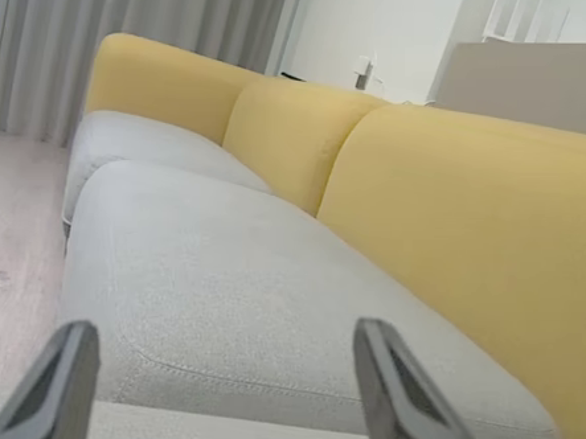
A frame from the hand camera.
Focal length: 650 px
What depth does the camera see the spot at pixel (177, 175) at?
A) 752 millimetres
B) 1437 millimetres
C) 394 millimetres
B)
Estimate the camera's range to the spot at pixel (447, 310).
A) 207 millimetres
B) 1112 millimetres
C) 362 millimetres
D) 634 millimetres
B)
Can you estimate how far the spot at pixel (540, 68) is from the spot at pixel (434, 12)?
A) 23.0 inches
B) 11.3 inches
A)
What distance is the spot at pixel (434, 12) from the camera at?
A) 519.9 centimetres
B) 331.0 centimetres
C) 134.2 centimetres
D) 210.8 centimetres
D)
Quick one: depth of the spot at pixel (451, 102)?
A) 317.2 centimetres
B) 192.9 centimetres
B)
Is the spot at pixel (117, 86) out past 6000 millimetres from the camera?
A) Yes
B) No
B)
